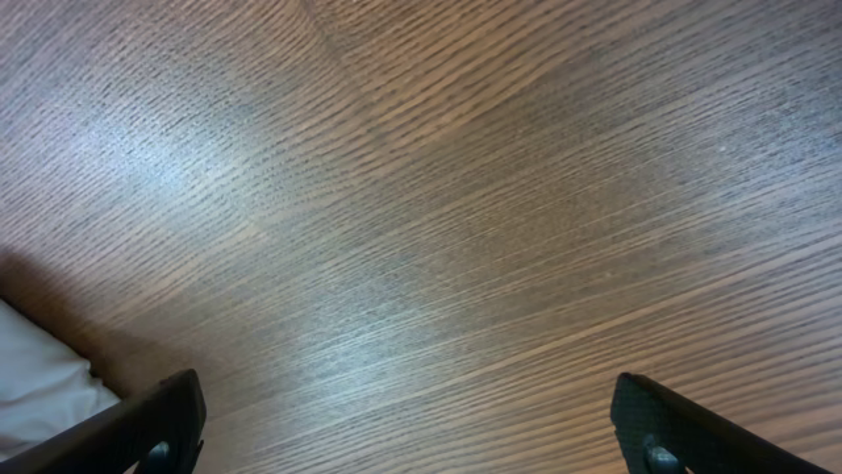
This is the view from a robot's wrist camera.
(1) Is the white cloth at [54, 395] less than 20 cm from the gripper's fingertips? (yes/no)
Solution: No
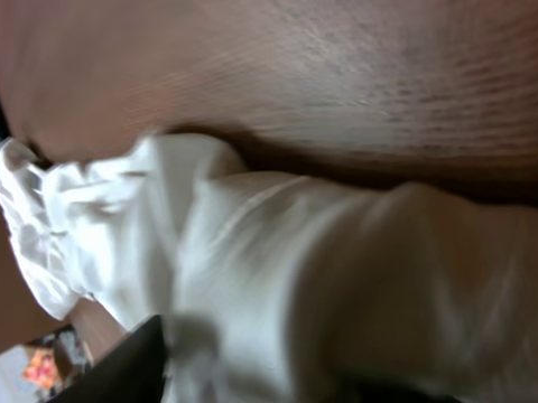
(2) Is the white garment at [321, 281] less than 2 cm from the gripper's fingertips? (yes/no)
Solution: No
